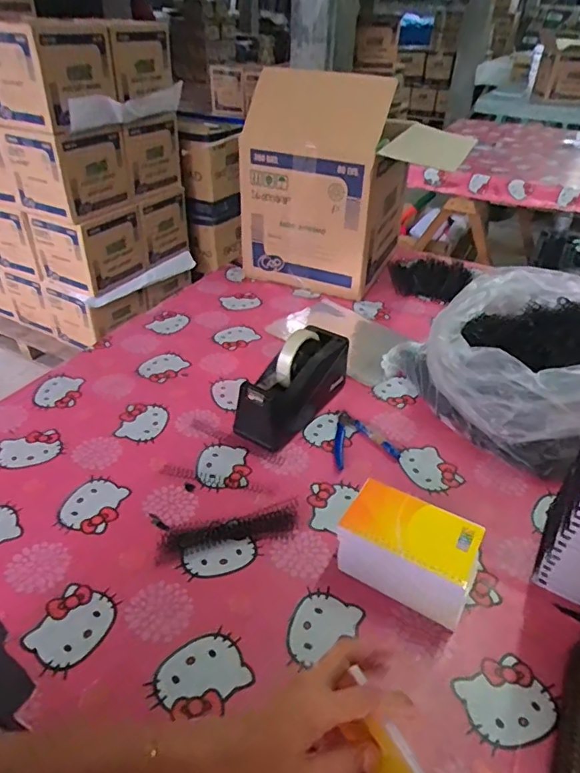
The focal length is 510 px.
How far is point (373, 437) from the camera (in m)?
0.720
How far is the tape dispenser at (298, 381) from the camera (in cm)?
74.2
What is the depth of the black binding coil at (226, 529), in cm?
58.9
